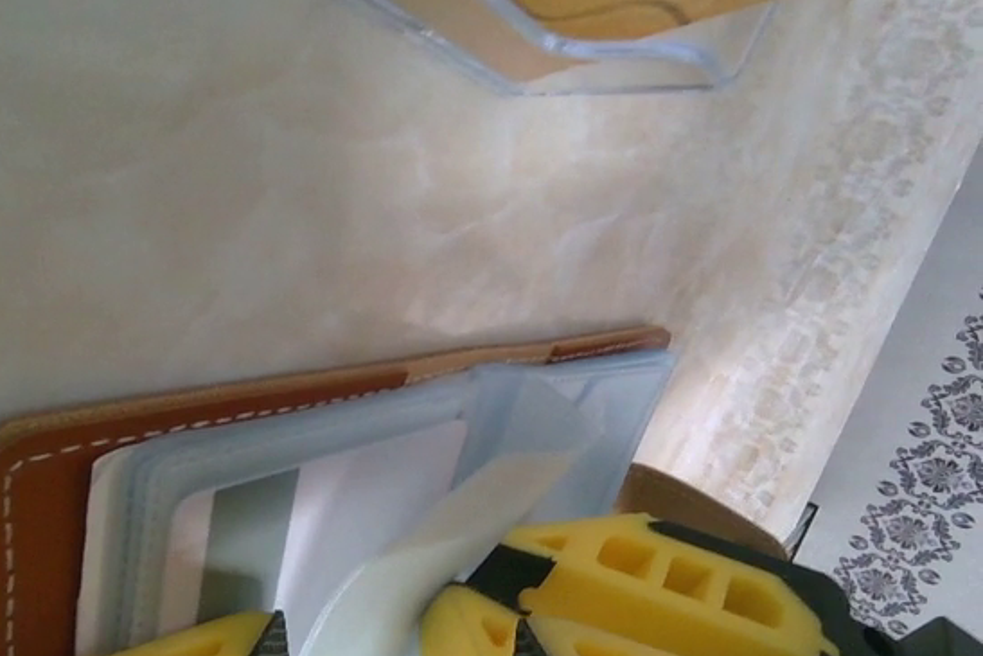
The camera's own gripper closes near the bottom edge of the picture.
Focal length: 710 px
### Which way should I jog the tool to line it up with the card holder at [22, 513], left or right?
left

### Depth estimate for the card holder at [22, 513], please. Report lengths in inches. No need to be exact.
3

